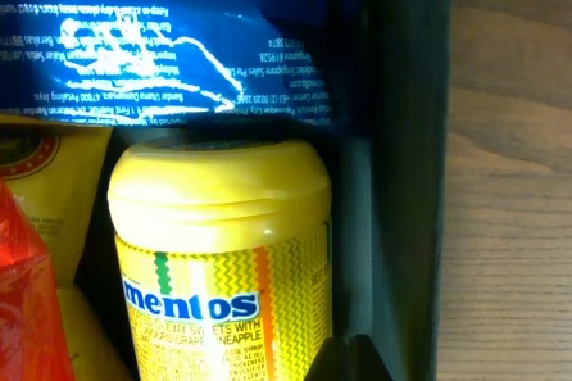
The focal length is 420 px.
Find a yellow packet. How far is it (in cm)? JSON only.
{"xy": [50, 154], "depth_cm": 12.0}
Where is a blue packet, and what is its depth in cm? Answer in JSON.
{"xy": [158, 57], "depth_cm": 9.6}
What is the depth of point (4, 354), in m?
0.097
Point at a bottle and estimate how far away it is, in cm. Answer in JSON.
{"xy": [221, 204], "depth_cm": 8.9}
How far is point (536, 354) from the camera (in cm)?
17.9
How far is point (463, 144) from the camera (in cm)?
14.8
